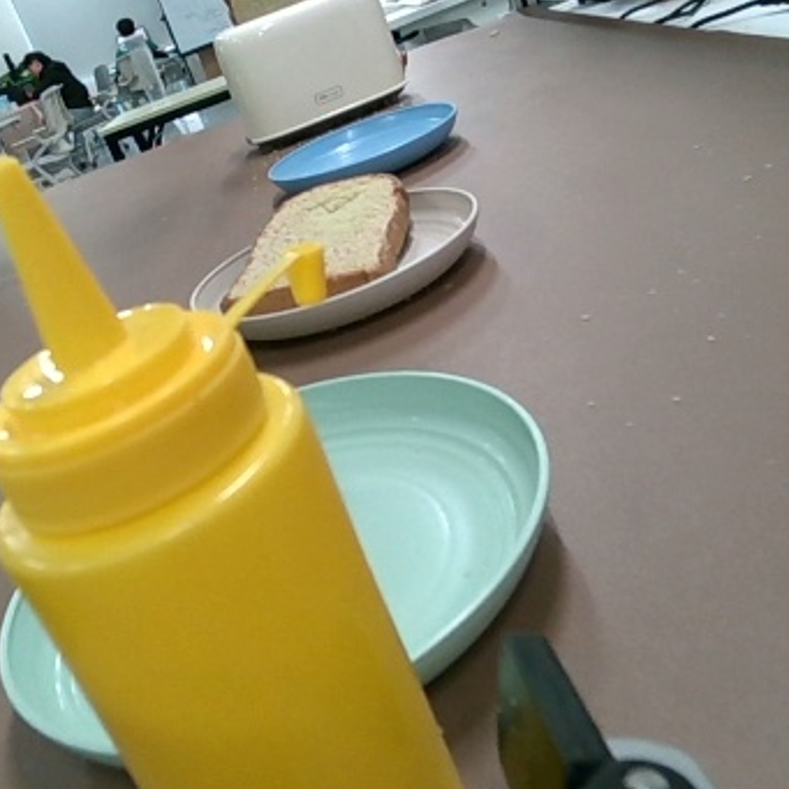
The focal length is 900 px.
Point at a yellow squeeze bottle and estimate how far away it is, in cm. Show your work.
Pixel: (174, 535)
Endpoints: (32, 601), (333, 476)
Apparent span = √((333 - 32)² + (601 - 476)²) = 326 px
Actual span ≈ 4.3 cm
Depth = focal length · actual span / apparent span = 900 · 4.3 / 326 = 11.9 cm
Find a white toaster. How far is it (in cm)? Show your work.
Pixel: (308, 65)
Endpoints: (233, 93), (390, 32)
Apparent span = √((390 - 233)² + (93 - 32)²) = 168 px
Actual span ≈ 22.1 cm
Depth = focal length · actual span / apparent span = 900 · 22.1 / 168 = 118.4 cm
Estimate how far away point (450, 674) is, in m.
0.254
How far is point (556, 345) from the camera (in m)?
0.414
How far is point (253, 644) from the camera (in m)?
0.115
